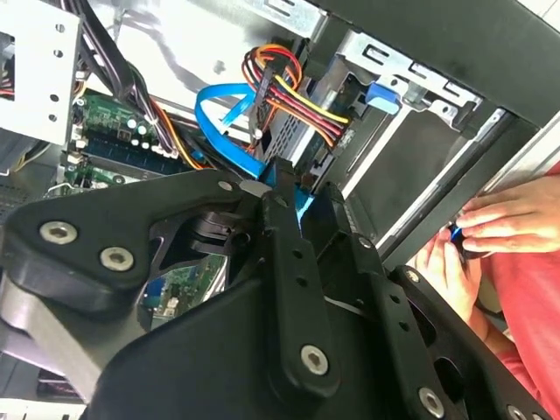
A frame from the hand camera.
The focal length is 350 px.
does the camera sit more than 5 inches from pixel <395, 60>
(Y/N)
Y
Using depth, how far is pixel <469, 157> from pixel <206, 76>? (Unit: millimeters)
Approx. 230 millimeters
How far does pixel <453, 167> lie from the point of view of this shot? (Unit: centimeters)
Approx. 19.9 centimeters
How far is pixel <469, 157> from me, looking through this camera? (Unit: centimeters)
Approx. 19.4 centimeters
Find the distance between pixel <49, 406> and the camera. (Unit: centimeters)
Approx. 31.8 centimeters
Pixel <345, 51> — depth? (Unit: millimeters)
Approx. 148 millimeters
